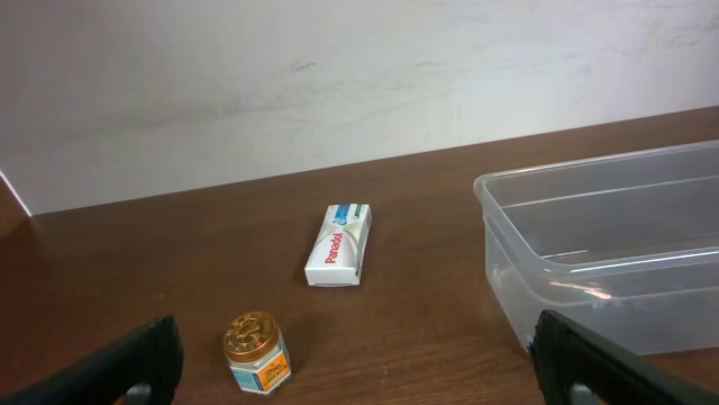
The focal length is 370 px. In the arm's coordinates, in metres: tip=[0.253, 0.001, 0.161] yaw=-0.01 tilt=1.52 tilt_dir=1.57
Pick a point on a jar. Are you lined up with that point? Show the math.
Jar: pixel (255, 349)
Going straight down, the gripper lands: below the picture
Gap right in the picture ≈ -0.088 m
Gap up in the picture ≈ 0.101 m
Picture right, in the arm's axes = (cos(yaw), sin(yaw)) = (cos(-0.01), sin(-0.01)) = (1.000, -0.010)
Picture up, in the arm's axes = (-sin(yaw), cos(yaw)) = (0.010, 1.000)
Move = gap right × picture right + gap up × picture up = -0.088 × (1.000, -0.010) + 0.101 × (0.010, 1.000) = (-0.087, 0.102) m
Target = tip + move = (0.253, 0.001) + (-0.087, 0.102) = (0.166, 0.103) m
Distance to move = √((-0.087)² + 0.102²) = 0.134 m
Lined up (within 0.02 m)? 0.134 ≥ 0.02, so no
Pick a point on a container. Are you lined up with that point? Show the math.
Container: pixel (602, 223)
Going straight down, the gripper lands: below the picture
Gap right in the picture ≈ 0.212 m
Gap up in the picture ≈ 0.222 m
Picture right, in the arm's axes = (cos(yaw), sin(yaw)) = (cos(-0.01), sin(-0.01)) = (1.000, -0.010)
Picture up, in the arm's axes = (-sin(yaw), cos(yaw)) = (0.010, 1.000)
Move = gap right × picture right + gap up × picture up = 0.212 × (1.000, -0.010) + 0.222 × (0.010, 1.000) = (0.214, 0.220) m
Target = tip + move = (0.253, 0.001) + (0.214, 0.220) = (0.467, 0.221) m
Distance to move = √(0.214² + 0.220²) = 0.307 m
Lined up (within 0.02 m)? 0.307 ≥ 0.02, so no
